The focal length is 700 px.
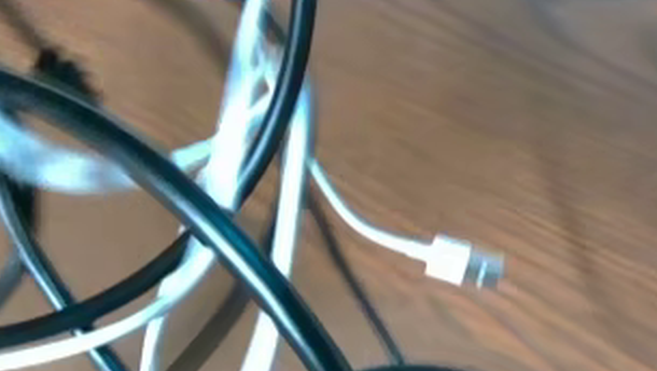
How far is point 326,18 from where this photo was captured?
585 mm

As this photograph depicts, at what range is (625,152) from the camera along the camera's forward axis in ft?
1.519

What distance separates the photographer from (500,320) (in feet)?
1.451

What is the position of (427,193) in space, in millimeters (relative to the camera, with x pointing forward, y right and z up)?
(495, 71, -6)

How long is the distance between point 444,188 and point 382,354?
12.4 cm

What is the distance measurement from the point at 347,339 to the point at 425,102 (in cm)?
18.5

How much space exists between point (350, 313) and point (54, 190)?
0.926 feet

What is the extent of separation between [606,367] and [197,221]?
0.373 m

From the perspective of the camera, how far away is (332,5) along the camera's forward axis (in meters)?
0.588

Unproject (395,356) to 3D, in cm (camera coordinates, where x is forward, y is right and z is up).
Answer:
(45.3, 4.5, -11.3)

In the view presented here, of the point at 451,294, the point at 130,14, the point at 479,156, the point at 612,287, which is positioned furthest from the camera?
the point at 130,14

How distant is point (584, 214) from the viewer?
0.454m

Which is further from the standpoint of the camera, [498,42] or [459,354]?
[498,42]

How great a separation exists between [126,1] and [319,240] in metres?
0.312

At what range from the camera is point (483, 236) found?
0.469 metres

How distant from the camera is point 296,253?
0.507m

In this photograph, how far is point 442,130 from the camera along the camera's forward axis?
51.1cm

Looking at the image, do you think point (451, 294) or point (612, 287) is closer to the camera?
point (612, 287)

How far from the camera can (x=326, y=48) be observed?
0.572 metres

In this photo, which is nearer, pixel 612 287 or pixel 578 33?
pixel 612 287

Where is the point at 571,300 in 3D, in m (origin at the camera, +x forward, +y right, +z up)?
(0.434, 0.156, -0.074)

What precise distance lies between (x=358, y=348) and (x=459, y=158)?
152 millimetres

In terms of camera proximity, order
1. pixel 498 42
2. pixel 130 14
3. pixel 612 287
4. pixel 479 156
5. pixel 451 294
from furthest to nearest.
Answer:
pixel 130 14
pixel 498 42
pixel 479 156
pixel 451 294
pixel 612 287
